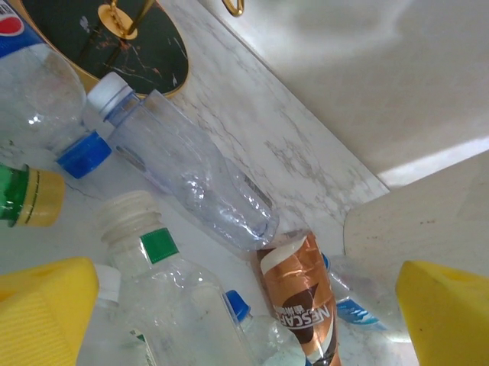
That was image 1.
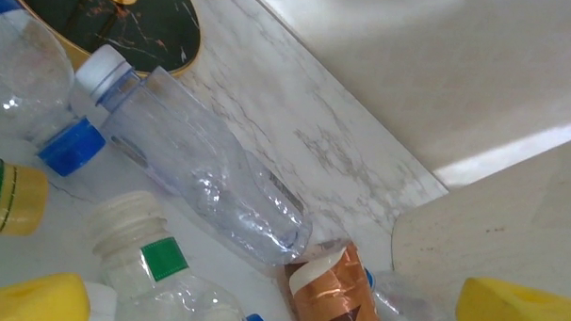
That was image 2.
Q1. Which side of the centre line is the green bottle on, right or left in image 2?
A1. left

